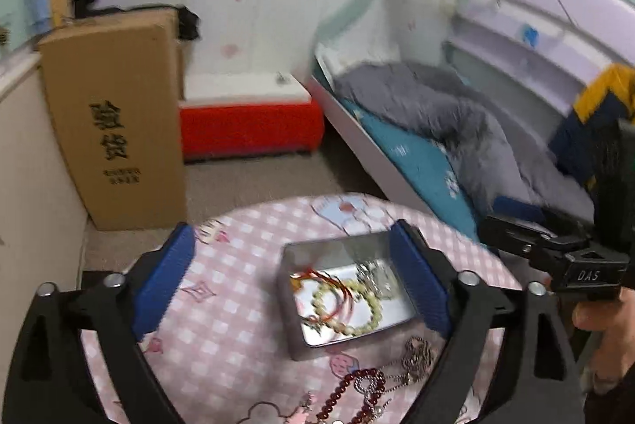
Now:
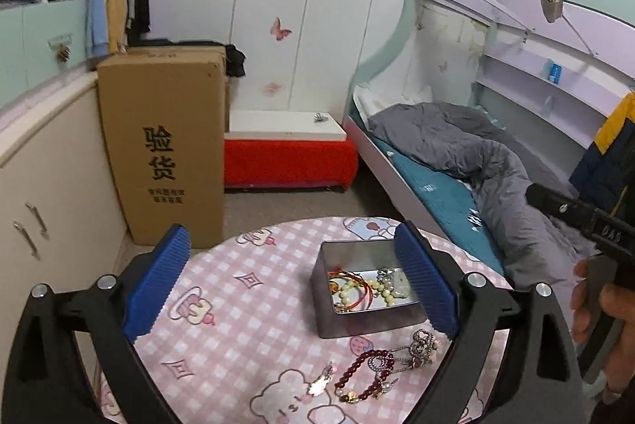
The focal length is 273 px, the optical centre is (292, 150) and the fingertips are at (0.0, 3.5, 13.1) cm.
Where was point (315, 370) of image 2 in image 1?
[291, 400]
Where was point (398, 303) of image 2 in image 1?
[385, 308]
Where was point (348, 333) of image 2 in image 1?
[326, 351]
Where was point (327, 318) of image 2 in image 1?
[299, 335]
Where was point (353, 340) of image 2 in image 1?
[334, 358]
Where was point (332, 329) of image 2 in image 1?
[307, 348]
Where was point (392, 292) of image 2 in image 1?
[377, 294]
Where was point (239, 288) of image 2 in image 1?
[187, 302]
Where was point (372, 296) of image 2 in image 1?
[352, 302]
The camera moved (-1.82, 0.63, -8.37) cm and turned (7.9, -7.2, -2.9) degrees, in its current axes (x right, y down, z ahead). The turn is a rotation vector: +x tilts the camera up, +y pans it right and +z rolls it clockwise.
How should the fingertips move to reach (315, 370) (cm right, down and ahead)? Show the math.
In image 1: (291, 400)
Lens distortion: too large to triangulate
Depth by eye ≈ 20.8 cm
Right of the camera ≈ 2.4 cm
Down from the camera ≈ 22.2 cm
Offset = (right, down, depth) - fingertips = (2.4, 22.2, 20.8) - (0.0, 3.5, 13.1) = (2.4, 18.7, 7.7) cm
Would the fingertips close on that exact spot? no
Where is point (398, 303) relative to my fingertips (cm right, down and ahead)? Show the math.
In image 1: (385, 308)
Lens distortion: noticeable, but triangulation still works here
Without the rotation = (385, 308) rotated by (-7.9, 7.2, 2.9) degrees = (427, 380)
Shift in y = 380 - 303 = 77 px
Pixels from centre = 380 - 150 = 230 px
Depth = (focal length × move down - pixels from centre × move ahead) / shift = (273 × 0.63 - 230 × (-8.37)) / 77 = (171.99 - (-1925.1)) / 77 = 2097.09 / 77 = 27.2 cm
Right of the camera ≈ 12.8 cm
Down from the camera ≈ 18.3 cm
Offset = (right, down, depth) - fingertips = (12.8, 18.3, 27.2) - (0.0, 3.5, 13.1) = (12.8, 14.8, 14.1) cm
Would the fingertips close on that exact spot? no
